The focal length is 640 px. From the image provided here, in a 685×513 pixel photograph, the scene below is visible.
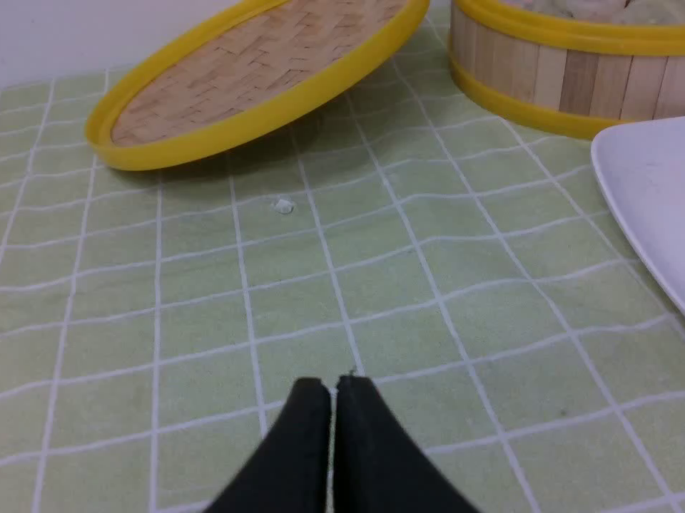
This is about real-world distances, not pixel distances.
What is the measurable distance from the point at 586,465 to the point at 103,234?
0.30m

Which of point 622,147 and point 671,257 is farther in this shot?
point 622,147

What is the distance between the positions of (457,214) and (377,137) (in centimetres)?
10.3

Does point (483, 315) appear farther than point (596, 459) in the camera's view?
Yes

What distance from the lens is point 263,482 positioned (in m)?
0.08

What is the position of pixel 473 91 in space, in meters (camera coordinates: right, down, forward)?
(0.093, -0.118, 0.465)

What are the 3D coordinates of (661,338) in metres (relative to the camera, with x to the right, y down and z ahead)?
(0.143, 0.037, 0.295)

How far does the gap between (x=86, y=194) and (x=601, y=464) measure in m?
0.35

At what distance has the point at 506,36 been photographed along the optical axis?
412 millimetres

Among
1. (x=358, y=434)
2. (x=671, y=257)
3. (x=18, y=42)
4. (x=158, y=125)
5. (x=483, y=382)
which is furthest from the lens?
(x=18, y=42)

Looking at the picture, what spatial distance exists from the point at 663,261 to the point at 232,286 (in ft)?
0.71

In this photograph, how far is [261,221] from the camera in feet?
1.28

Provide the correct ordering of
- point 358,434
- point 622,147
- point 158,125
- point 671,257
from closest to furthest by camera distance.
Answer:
point 358,434, point 671,257, point 622,147, point 158,125

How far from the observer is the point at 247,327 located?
32.5cm

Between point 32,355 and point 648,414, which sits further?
point 32,355

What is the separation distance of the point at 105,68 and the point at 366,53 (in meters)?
0.32

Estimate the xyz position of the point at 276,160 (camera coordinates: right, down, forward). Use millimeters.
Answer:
(-45, -65, 437)

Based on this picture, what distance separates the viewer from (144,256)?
1.229ft

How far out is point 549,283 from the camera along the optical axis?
1.072ft

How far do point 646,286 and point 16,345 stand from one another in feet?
1.04

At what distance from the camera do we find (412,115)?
1.516 feet

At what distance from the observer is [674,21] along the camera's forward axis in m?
0.43

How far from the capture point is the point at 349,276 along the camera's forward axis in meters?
0.34
